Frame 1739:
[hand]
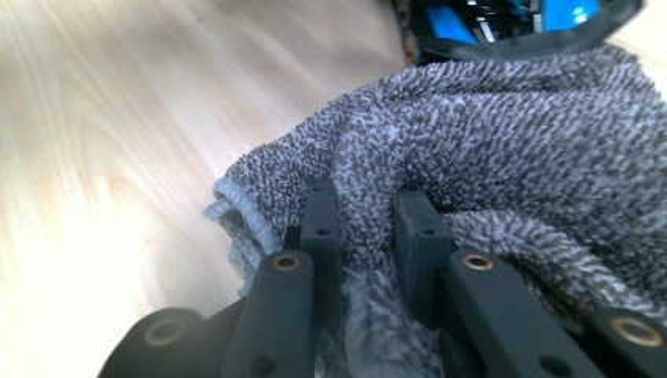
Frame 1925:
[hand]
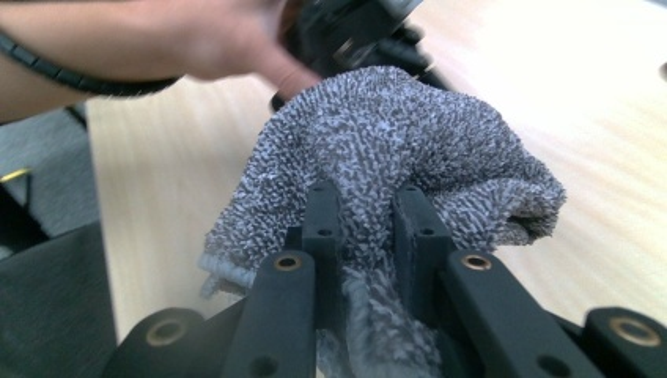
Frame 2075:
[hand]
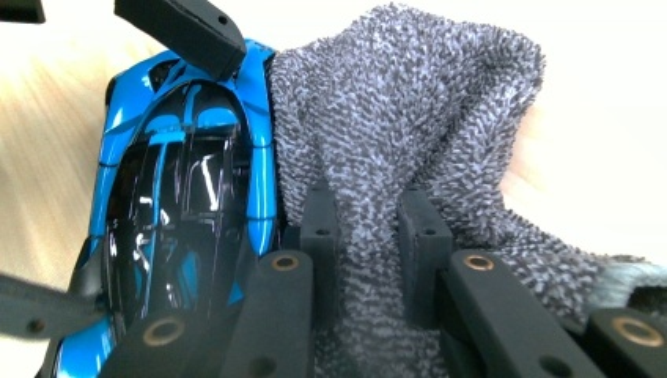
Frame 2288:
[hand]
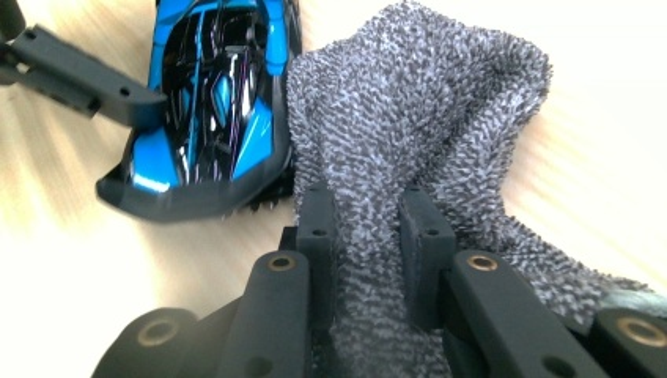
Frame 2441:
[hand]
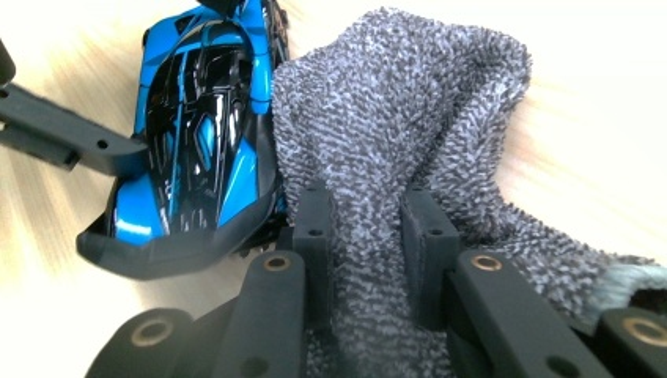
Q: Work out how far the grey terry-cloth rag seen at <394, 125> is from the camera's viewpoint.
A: 81 mm
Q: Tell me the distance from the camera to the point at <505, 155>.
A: 127 mm
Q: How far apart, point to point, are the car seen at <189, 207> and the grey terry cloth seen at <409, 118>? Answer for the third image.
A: 65 mm
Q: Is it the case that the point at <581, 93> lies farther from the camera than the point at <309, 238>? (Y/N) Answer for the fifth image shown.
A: Y
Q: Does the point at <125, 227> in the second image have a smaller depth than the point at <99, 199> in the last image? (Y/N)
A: N
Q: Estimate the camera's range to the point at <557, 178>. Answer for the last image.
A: 119 mm
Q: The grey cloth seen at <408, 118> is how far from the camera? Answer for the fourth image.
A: 81 mm
